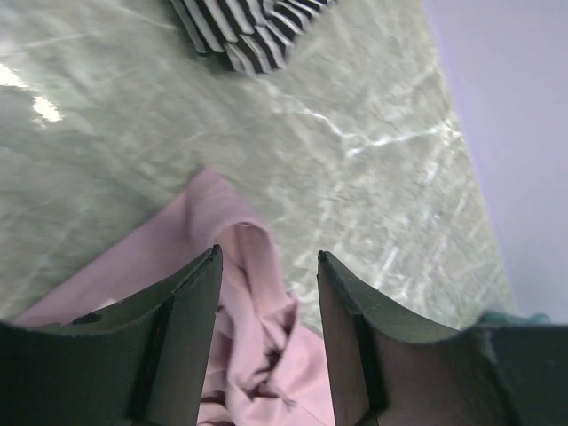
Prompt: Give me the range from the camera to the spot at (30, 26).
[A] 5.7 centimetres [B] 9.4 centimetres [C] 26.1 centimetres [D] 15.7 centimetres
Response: [D] 15.7 centimetres

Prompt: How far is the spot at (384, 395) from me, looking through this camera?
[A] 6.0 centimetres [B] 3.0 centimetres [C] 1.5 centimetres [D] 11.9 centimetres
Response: [A] 6.0 centimetres

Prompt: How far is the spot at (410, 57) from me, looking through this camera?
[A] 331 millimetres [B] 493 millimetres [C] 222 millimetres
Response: [A] 331 millimetres

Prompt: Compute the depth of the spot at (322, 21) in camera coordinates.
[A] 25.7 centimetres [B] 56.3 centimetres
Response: [A] 25.7 centimetres

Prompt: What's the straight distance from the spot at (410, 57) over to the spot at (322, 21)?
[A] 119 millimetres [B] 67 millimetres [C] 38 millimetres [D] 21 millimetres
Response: [A] 119 millimetres

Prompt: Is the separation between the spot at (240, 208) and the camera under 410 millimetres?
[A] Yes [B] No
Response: [A] Yes

